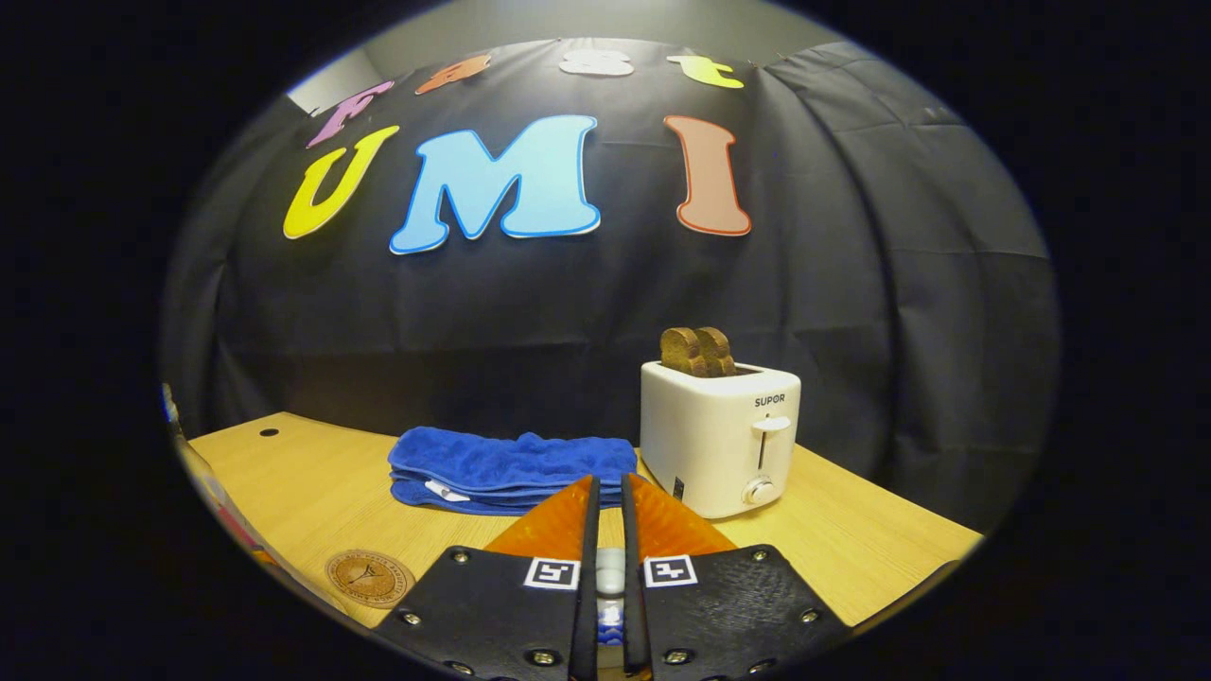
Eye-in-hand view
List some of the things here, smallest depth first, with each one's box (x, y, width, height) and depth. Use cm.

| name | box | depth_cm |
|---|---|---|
| white toaster | [640, 361, 161, 157] | 23.4 |
| blue towel | [388, 427, 249, 88] | 30.4 |
| toast slice | [694, 327, 42, 50] | 32.6 |
| toast slice | [660, 327, 49, 50] | 33.4 |
| blue letter M | [390, 115, 210, 139] | 40.4 |

